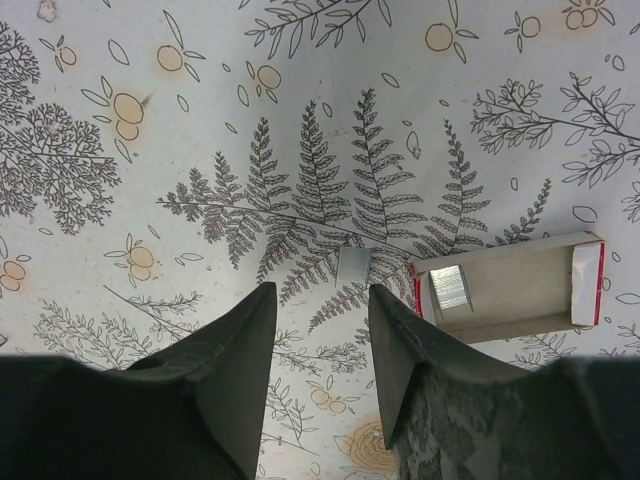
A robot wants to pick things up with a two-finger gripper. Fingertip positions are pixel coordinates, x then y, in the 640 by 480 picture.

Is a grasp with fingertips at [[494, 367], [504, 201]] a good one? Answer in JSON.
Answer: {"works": true}

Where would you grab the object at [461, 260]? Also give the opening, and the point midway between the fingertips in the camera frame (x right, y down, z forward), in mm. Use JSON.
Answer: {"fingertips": [[497, 220], [504, 353]], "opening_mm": 63, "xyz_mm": [71, 19, 156]}

